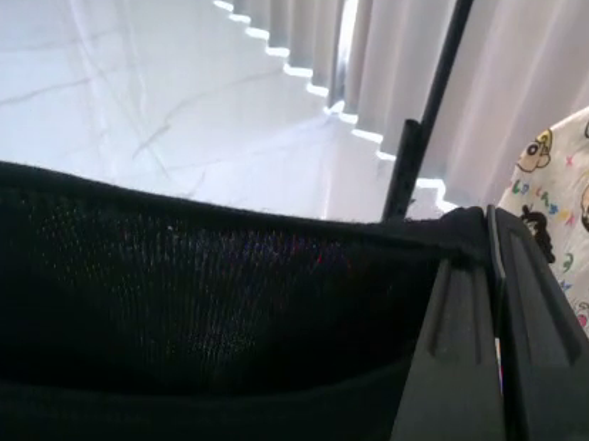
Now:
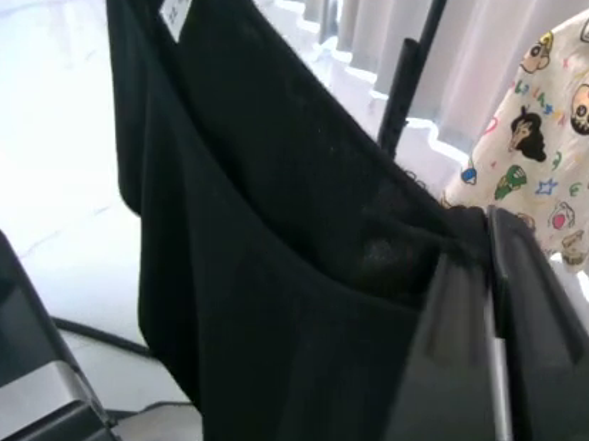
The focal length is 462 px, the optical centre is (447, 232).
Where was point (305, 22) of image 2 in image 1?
[314, 86]
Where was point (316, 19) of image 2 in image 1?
[325, 83]
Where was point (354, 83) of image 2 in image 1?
[361, 144]
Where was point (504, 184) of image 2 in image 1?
hidden
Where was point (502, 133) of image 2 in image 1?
hidden
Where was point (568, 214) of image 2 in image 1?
out of view
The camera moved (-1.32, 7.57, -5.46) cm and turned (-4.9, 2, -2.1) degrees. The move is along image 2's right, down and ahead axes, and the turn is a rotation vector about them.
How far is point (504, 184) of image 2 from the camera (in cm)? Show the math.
Match in image 1: hidden, so can't triangulate
Depth by eye ≈ 58.3 cm
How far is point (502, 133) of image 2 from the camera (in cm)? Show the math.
Match in image 1: hidden, so can't triangulate
Depth by eye ≈ 53.9 cm
